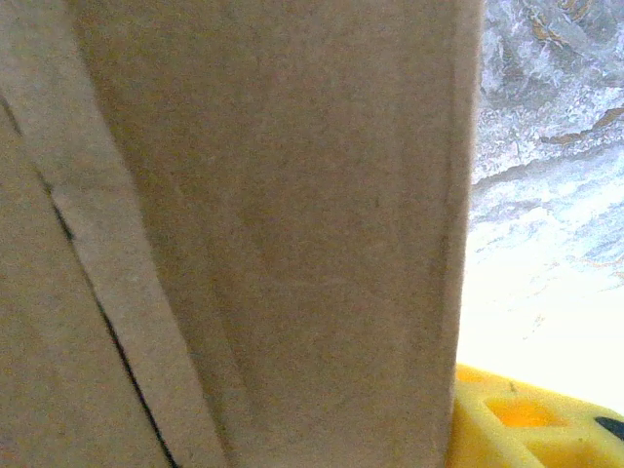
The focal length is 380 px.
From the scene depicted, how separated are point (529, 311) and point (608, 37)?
5.65 inches

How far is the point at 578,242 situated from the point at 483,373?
158 millimetres

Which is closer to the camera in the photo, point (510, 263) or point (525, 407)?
point (525, 407)

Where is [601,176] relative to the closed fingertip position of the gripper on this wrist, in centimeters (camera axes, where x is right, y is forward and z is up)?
(13.7, 8.7, 6.3)

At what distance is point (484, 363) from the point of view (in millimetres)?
248

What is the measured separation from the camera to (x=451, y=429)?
71 millimetres

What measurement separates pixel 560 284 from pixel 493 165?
0.081 meters

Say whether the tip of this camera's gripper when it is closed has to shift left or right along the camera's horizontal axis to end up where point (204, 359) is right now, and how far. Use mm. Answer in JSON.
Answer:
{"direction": "left", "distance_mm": 19}

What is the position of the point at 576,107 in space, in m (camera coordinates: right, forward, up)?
(0.119, 0.170, 0.057)

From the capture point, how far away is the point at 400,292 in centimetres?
6.2

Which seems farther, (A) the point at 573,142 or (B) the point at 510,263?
(B) the point at 510,263

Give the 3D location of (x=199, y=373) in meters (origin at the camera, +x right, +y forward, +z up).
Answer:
(-0.019, 0.063, -0.023)

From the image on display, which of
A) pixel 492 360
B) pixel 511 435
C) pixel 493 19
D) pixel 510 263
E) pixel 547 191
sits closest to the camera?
pixel 511 435

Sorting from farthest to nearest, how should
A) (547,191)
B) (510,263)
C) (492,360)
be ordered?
(492,360)
(510,263)
(547,191)

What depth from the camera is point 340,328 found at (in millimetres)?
63

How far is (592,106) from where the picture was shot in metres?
0.168

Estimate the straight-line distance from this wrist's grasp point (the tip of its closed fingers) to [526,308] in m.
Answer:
0.180

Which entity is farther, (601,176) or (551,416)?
(601,176)

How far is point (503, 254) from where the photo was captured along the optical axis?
8.28 inches

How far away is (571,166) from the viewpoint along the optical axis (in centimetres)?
18.1

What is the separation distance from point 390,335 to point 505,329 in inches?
8.00

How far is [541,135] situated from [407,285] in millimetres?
159

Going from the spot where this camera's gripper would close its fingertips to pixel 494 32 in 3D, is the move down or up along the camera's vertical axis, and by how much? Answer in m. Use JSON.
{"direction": "up", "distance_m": 0.123}

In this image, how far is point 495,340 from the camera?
0.238 metres

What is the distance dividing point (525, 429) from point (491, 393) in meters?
0.011

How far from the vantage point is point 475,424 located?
0.204ft

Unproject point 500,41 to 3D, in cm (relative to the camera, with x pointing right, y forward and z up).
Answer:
(8.2, 16.5, 8.4)
